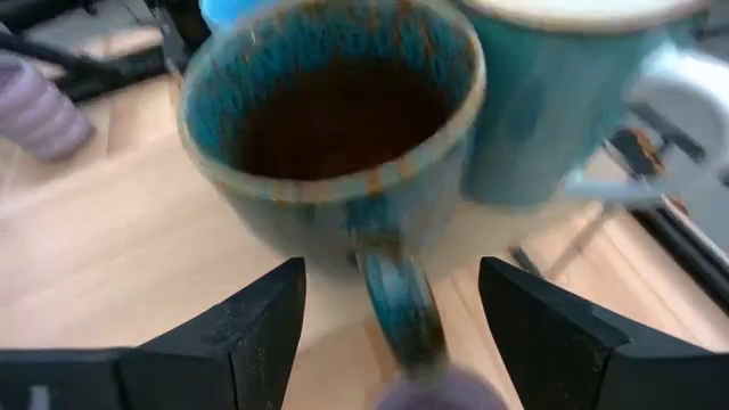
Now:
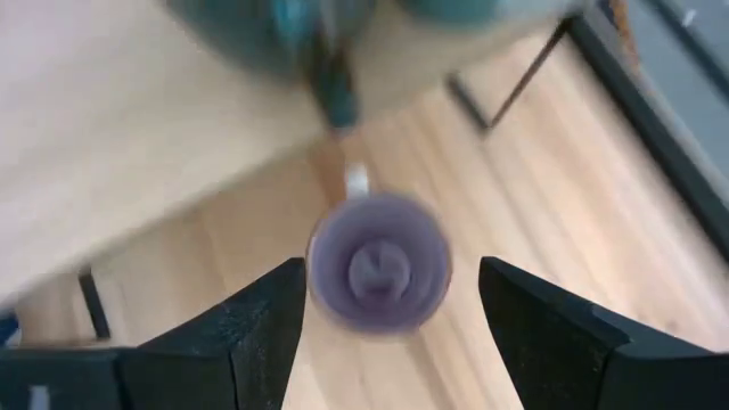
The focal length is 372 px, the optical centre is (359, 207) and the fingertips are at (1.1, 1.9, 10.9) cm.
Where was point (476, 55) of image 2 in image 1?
[534, 227]
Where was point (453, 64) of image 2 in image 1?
[515, 236]
